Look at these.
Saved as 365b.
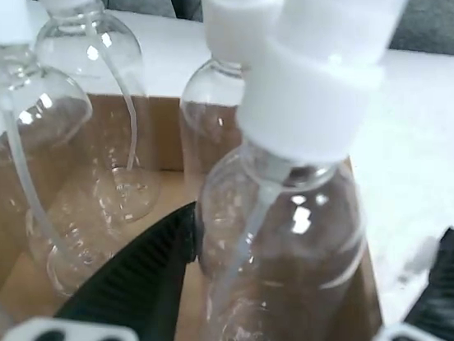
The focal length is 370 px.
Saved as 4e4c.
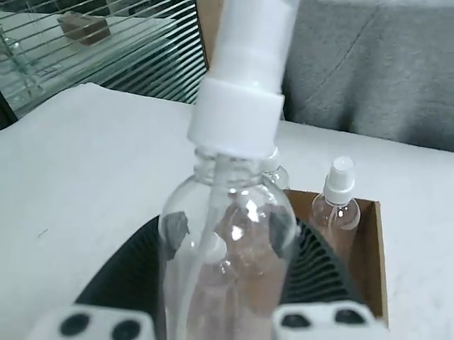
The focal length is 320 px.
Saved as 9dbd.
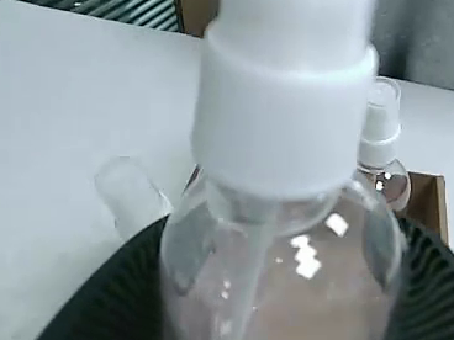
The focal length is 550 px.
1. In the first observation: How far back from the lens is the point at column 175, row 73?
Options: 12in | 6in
12in
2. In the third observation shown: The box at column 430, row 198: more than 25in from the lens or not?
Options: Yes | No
No
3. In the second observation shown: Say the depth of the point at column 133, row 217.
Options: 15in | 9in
15in
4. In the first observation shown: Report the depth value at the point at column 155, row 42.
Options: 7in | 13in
13in
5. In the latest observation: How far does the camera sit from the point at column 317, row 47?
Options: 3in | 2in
3in
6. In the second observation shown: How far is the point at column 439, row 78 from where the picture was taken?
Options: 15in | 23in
15in
